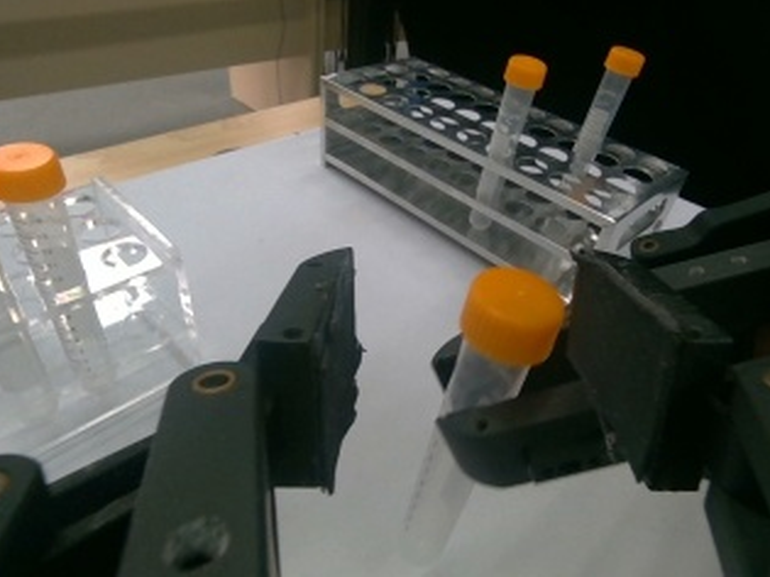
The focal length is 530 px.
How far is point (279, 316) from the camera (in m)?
0.08
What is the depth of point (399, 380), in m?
0.27
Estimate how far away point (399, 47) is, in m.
1.49
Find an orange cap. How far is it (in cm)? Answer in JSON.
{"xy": [512, 314], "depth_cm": 10.9}
